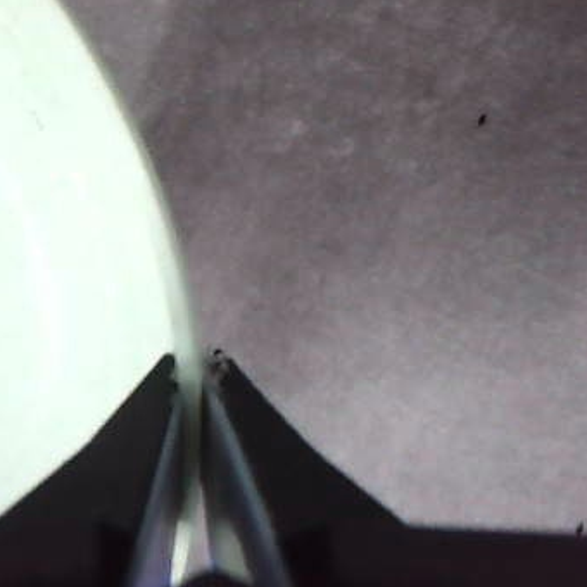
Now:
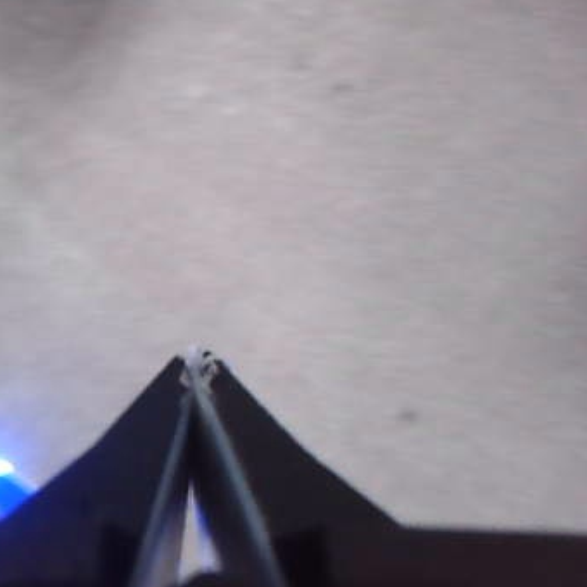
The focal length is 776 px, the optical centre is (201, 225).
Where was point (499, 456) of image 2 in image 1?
out of view
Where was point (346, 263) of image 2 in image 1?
[489, 341]
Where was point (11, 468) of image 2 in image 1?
hidden
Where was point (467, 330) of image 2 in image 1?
out of view
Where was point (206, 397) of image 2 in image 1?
on the gripper
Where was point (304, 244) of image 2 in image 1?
[436, 317]
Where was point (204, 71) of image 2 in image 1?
[305, 104]
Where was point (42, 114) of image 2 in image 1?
hidden
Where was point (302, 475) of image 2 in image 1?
on the gripper
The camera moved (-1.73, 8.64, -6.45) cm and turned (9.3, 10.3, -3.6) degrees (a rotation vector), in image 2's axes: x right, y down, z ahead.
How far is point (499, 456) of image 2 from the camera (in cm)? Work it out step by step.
Same point in image 1: out of view, so can't triangulate
Depth by eye ≈ 35.9 cm
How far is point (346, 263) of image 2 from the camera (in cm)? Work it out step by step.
Same point in image 1: (489, 341)
Lens distortion: small
With the camera's turn undone = (489, 341) rotated by (-9.3, -10.3, 3.6) degrees = (335, 479)
Disparity in y = 479 − 263 = 216 px
Pixels from centre = 479 − 225 = 254 px
Depth = (focal length × move down − pixels from centre × move ahead) / disparity = (776 × 8.64 − 254 × (-6.45)) / 216 = (6704.64 − (-1638.3)) / 216 = 8342.94 / 216 = 38.6 cm
